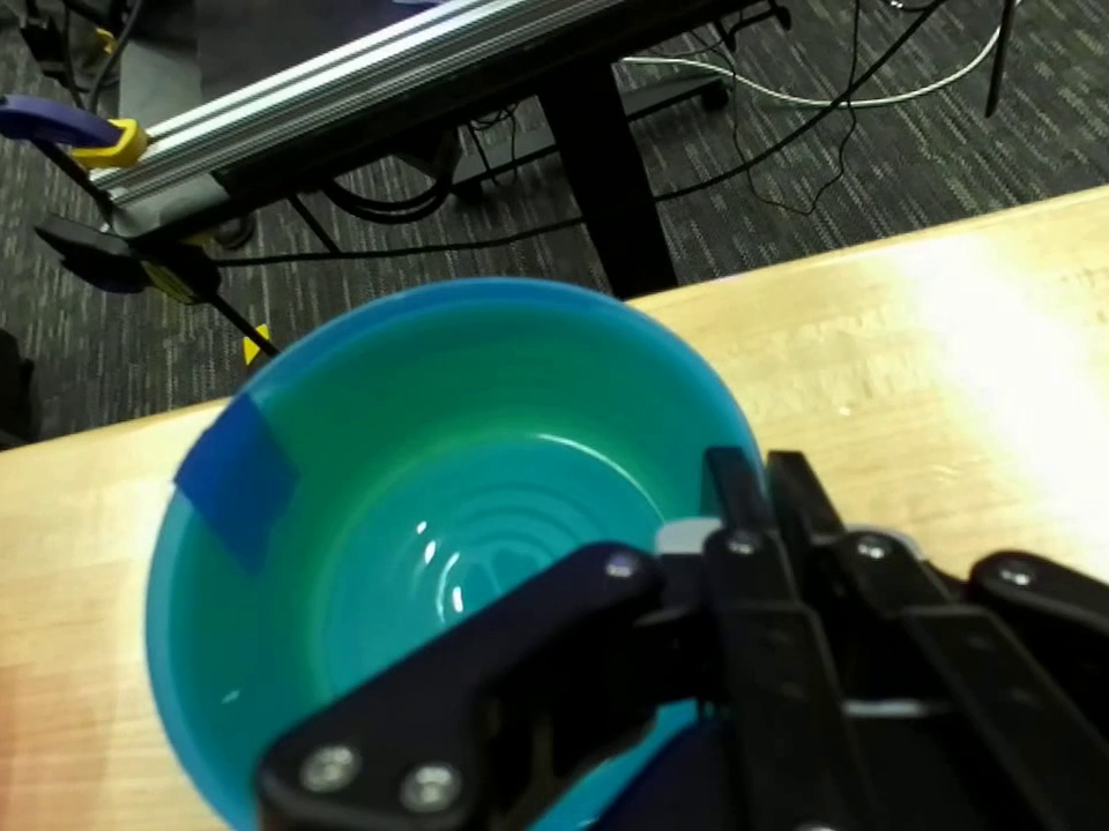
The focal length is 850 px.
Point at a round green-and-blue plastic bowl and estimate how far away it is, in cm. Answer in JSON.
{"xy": [423, 462], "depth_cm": 20.9}
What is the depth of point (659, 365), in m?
0.187
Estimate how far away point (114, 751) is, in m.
0.227
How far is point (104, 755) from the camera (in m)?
0.227
